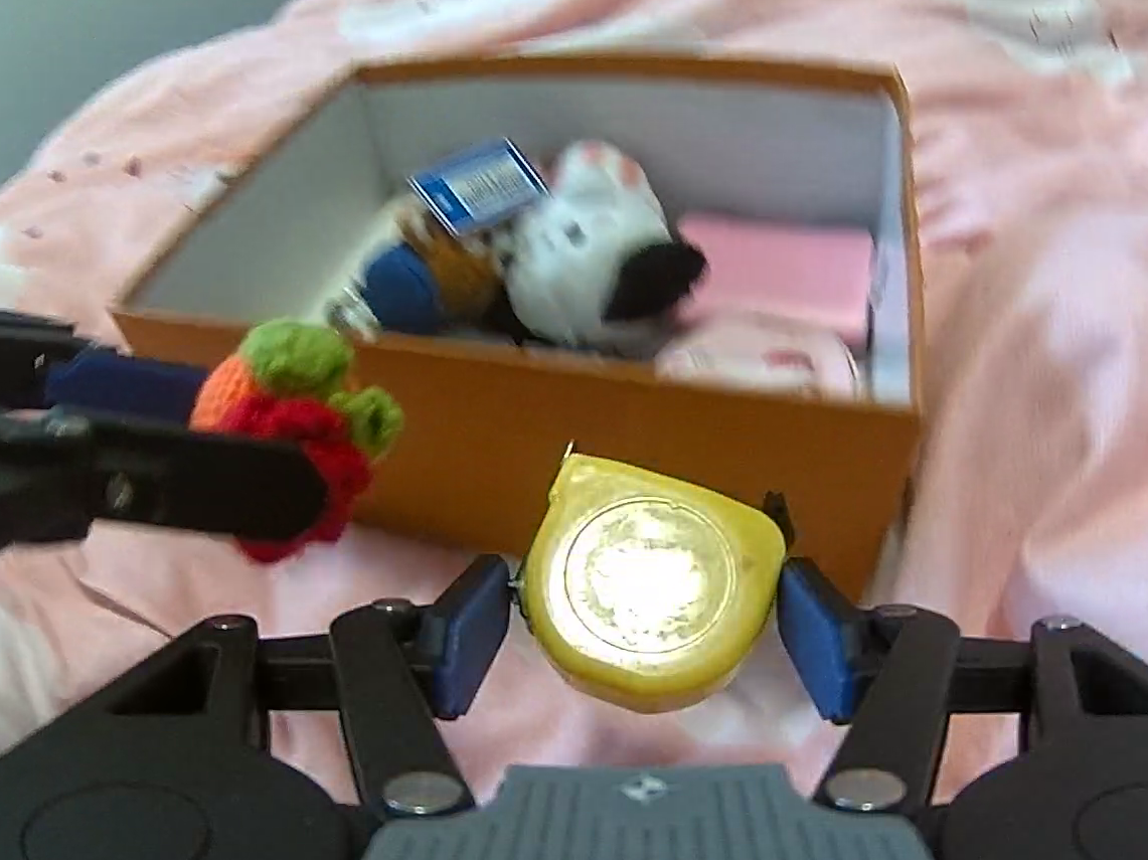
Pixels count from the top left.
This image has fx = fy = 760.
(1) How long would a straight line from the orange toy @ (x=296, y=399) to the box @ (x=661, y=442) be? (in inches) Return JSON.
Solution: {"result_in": 4.1}
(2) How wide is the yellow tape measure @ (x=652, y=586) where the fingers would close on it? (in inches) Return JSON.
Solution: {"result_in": 1.8}
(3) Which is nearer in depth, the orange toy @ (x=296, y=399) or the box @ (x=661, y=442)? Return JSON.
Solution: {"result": "orange toy"}
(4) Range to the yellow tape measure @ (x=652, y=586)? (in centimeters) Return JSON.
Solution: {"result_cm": 13.2}
